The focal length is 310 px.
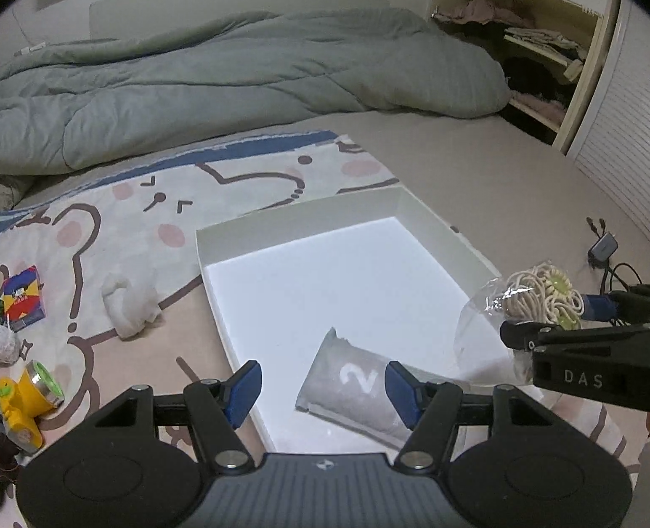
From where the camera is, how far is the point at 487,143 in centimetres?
77.7

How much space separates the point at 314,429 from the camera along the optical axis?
21.9cm

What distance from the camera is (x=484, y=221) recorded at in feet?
1.601

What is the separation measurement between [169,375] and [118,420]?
7.61 inches

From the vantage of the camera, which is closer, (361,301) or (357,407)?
(357,407)

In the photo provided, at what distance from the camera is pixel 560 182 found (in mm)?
704

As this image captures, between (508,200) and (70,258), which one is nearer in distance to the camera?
(70,258)

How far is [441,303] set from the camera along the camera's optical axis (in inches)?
13.09

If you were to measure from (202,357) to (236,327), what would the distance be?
0.044 meters

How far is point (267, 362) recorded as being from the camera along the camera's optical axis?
10.26 inches

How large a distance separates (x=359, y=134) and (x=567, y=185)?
25.02 inches

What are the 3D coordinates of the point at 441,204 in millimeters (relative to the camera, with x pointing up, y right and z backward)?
(104, 196, -503)

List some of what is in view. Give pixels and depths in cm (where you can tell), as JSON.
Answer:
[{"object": "white cloth", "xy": [129, 303], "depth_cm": 25.2}, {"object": "yellow toy", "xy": [23, 404]}, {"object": "colourful small carton", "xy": [23, 298]}, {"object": "grey duvet", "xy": [241, 79], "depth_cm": 58.7}, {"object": "grey pouch", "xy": [359, 387], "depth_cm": 23.5}, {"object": "white box", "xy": [300, 210], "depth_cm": 35.7}]

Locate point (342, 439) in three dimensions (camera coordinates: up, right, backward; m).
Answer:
(-0.135, 0.013, -0.215)

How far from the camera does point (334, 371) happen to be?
0.246 m

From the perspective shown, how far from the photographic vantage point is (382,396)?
23.1 centimetres

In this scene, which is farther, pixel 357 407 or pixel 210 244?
pixel 210 244

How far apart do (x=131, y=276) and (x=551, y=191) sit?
2.948 ft
